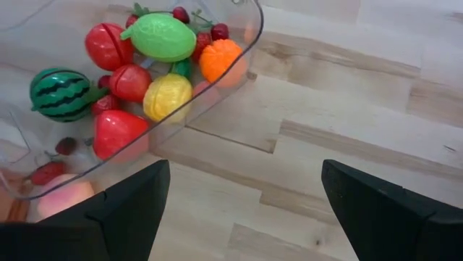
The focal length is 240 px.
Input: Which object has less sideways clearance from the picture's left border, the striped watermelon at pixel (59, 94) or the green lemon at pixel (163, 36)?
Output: the striped watermelon
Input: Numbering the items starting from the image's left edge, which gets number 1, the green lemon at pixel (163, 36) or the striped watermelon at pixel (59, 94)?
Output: the striped watermelon
